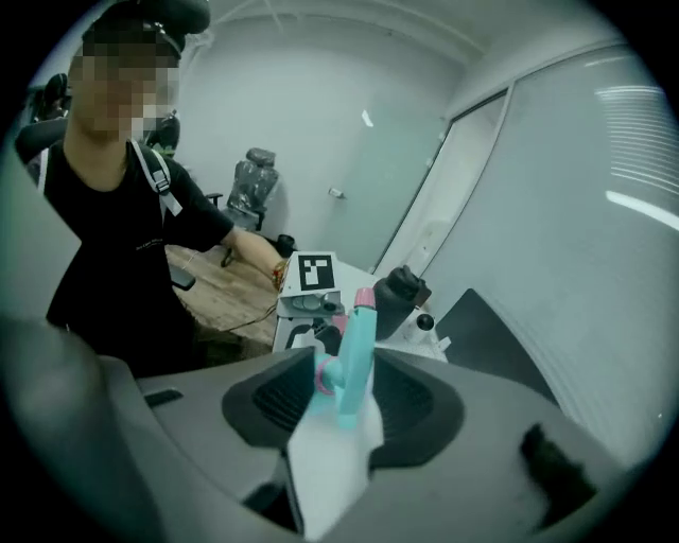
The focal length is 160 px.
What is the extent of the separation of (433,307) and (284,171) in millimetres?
2020

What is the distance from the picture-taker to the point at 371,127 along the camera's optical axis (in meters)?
1.36

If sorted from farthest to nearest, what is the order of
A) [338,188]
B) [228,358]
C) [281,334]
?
[338,188] → [228,358] → [281,334]

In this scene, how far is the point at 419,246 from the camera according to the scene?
78.81 inches

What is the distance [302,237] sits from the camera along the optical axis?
204.4 centimetres

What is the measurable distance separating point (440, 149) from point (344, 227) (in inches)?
56.82

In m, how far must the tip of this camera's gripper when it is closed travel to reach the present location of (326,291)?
0.12

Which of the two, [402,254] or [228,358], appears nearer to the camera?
[228,358]

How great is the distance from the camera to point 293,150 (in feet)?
5.07

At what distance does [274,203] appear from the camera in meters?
1.86

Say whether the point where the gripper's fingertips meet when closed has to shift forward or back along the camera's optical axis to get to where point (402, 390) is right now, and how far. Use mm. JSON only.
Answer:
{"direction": "back", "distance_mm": 35}

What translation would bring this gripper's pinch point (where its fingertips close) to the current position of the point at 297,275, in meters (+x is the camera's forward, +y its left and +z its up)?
(0.106, 0.055, 0.047)

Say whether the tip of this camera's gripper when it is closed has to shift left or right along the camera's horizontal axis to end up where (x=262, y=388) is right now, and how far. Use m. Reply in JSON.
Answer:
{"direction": "left", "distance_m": 0.028}

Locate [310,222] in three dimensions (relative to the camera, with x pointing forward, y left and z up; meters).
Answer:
(1.940, 0.409, 0.615)

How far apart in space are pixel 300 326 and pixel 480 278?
2.291 feet

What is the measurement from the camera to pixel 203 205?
31.4 cm

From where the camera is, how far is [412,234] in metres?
1.87

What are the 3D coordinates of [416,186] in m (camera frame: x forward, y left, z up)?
(1.569, -0.818, 0.947)

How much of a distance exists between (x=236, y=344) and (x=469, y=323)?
83.3 centimetres

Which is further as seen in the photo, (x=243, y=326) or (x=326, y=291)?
(x=243, y=326)

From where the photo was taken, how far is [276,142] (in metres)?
1.50

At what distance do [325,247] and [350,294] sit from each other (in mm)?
1492

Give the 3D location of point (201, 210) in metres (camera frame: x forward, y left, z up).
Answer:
(0.311, 0.357, 0.153)

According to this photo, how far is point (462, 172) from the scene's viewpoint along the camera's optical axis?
1119 mm

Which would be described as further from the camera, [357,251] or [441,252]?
[357,251]

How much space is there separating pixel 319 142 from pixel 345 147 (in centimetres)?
29.4

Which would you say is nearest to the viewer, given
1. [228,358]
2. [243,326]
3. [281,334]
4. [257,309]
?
[281,334]
